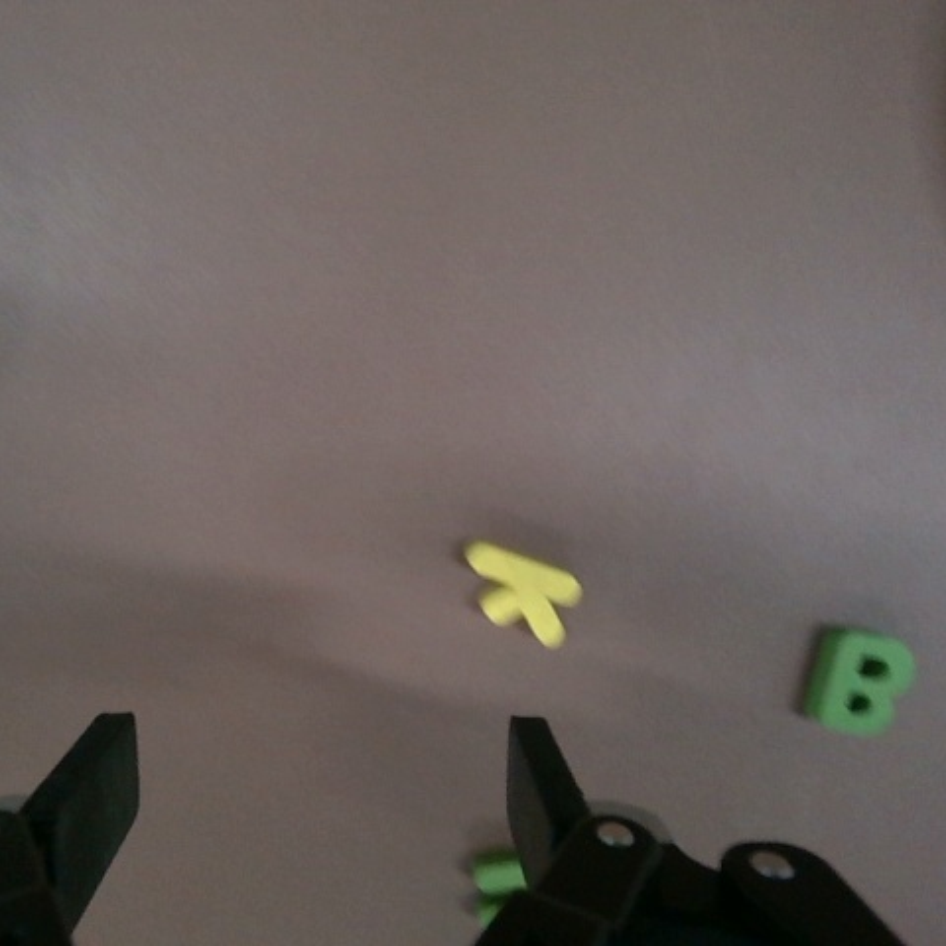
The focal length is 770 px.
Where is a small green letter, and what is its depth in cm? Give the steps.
Location: (864, 671)
Edges: (847, 731), (875, 633)
Size in the image = √((875 - 847)² + (731 - 633)²) = 102 px
True size ≈ 3.2 cm
Depth = focal length · true size / size in the image = 770 · 3.2 / 102 = 24.2 cm
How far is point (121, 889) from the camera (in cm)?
24.0
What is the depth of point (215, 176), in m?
0.212
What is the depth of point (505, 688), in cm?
23.5
